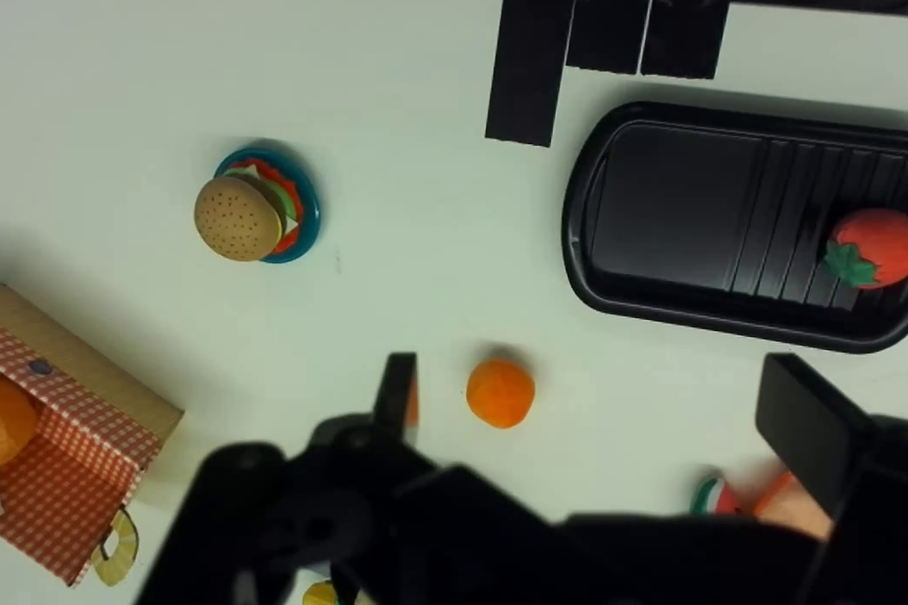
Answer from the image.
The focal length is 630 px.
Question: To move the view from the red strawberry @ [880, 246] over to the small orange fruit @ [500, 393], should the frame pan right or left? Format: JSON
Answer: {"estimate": "left"}

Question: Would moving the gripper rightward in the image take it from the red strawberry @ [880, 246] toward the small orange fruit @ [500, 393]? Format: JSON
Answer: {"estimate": "no"}

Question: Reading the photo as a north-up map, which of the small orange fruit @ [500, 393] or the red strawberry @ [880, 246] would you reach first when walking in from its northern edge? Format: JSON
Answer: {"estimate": "the red strawberry"}

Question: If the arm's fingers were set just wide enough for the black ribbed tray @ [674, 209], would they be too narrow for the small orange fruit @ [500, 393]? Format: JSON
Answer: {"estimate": "no"}

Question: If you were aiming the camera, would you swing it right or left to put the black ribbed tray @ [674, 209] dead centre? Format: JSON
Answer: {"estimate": "right"}

